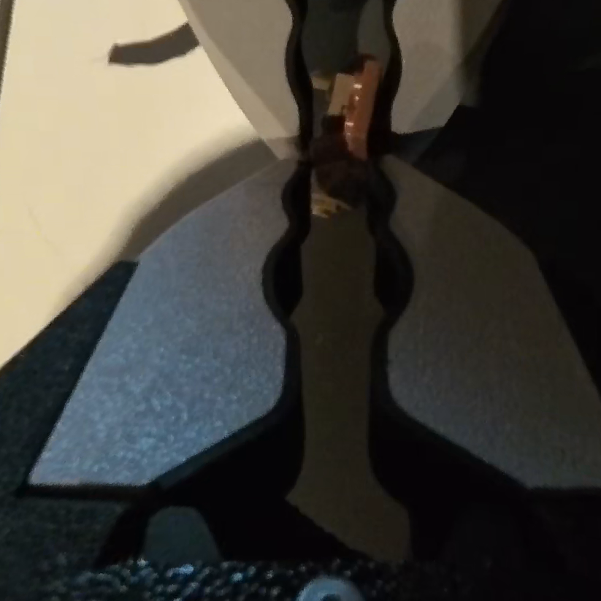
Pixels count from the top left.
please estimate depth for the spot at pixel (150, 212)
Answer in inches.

7 in.

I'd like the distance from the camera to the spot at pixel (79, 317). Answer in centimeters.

9 cm.

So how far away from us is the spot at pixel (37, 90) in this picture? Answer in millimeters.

200 mm.

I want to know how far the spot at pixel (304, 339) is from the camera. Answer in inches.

6 in.

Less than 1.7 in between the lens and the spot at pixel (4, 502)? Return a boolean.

False

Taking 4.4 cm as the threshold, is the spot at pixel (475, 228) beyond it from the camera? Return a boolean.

True

